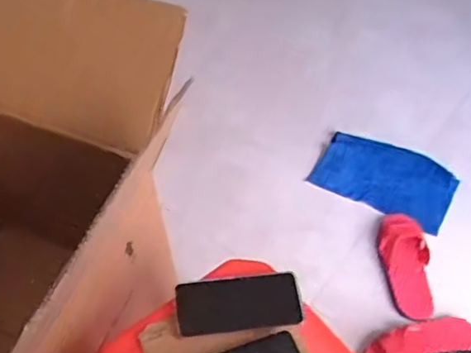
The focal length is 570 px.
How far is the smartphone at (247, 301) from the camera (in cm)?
74.7
